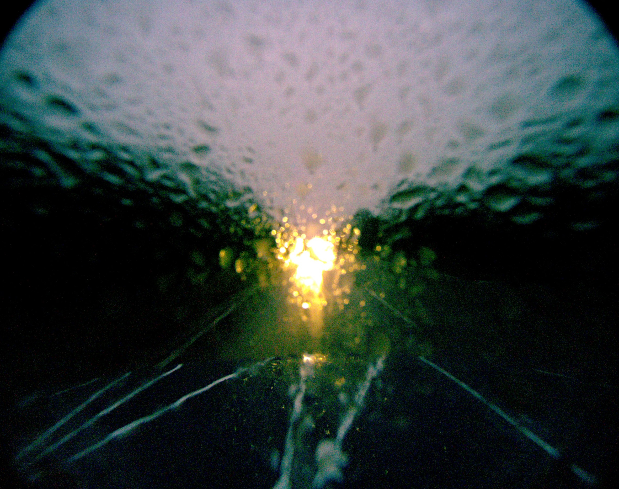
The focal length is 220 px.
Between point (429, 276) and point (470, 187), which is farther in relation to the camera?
point (470, 187)

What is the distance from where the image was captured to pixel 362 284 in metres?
8.68

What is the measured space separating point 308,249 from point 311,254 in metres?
2.54

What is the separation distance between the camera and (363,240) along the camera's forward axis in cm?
4414

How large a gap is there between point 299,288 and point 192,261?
8789 mm

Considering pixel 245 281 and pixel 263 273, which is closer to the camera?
pixel 245 281

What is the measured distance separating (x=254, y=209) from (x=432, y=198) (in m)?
24.8

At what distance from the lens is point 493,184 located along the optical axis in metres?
16.7

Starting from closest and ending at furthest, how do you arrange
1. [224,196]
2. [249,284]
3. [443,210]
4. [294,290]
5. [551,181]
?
[294,290] → [249,284] → [551,181] → [443,210] → [224,196]

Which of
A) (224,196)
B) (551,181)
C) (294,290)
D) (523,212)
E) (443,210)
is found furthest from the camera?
(224,196)

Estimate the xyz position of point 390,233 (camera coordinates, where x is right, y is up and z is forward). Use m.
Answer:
(10.25, 1.72, 27.91)

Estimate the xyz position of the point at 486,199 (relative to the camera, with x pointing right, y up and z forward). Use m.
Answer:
(11.37, 3.10, 14.07)

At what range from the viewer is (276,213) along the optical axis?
5135 cm

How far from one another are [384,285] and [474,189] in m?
15.0

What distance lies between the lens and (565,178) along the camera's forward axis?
9.95 m

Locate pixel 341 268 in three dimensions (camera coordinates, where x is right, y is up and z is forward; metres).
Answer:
(1.95, -1.41, 13.95)

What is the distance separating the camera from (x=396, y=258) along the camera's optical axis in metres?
22.1

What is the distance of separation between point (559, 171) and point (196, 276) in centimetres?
1906

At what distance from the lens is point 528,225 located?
1030cm

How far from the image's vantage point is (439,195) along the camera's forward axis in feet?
68.1

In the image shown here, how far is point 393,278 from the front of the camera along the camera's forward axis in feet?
32.8

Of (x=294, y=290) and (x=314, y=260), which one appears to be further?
(x=314, y=260)

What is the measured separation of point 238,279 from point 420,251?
16.7 metres
